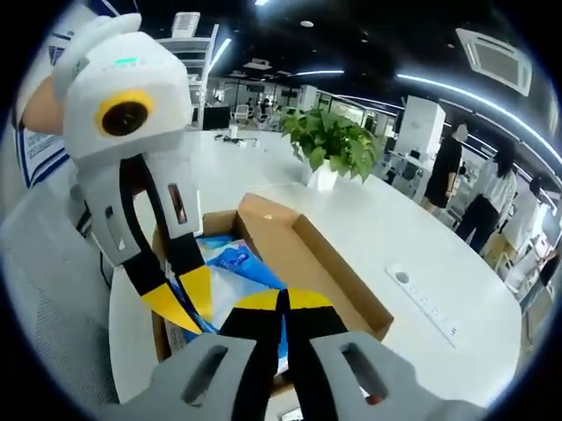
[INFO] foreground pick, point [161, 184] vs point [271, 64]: point [161, 184]
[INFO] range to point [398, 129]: 14.2 feet
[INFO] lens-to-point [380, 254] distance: 1.4 feet
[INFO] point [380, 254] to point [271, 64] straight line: 20.7 feet
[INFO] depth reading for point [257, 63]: 14.8 feet
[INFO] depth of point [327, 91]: 18.0 feet
